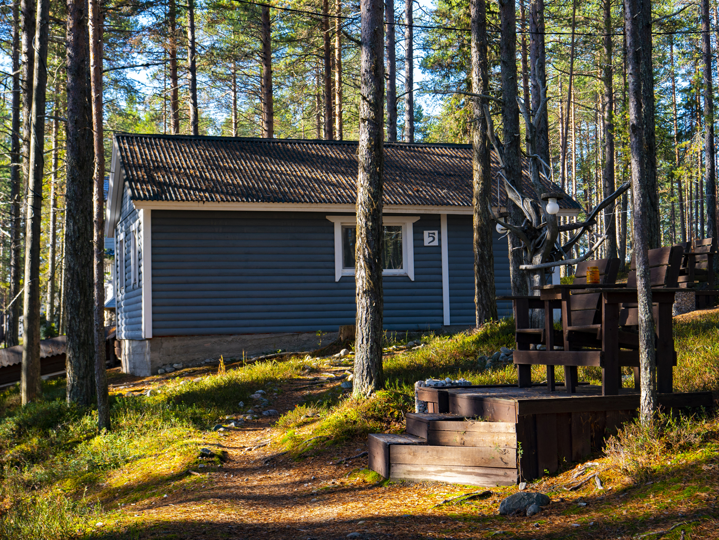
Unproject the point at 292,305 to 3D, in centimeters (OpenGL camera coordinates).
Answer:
(-159, -84, -1465)

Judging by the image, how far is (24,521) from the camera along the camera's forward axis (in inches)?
211

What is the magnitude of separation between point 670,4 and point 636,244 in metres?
29.9

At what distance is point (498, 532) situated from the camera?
160 inches

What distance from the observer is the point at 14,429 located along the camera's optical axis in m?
10.1

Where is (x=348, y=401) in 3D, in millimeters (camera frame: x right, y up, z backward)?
(-145, -1725, -8094)

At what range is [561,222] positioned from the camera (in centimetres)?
1742

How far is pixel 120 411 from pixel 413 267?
792 cm

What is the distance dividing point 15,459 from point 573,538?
27.9 feet

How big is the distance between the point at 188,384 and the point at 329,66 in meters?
15.8

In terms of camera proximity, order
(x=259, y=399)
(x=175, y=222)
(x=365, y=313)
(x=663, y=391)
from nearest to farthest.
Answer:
(x=663, y=391), (x=365, y=313), (x=259, y=399), (x=175, y=222)

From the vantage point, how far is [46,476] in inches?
313

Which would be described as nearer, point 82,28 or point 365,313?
point 365,313

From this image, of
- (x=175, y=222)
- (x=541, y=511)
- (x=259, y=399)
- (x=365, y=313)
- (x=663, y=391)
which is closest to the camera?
(x=541, y=511)

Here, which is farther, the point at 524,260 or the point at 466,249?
the point at 466,249

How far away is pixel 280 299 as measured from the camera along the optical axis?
575 inches

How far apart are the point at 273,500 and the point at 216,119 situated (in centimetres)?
3553

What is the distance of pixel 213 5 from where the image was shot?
2322 cm

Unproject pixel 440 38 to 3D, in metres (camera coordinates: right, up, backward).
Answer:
(3.15, 9.02, -24.09)

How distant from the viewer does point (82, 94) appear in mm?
10117

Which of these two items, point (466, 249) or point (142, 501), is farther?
point (466, 249)

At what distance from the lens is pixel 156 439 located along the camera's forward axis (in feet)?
27.2

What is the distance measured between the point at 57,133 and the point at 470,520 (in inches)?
1161
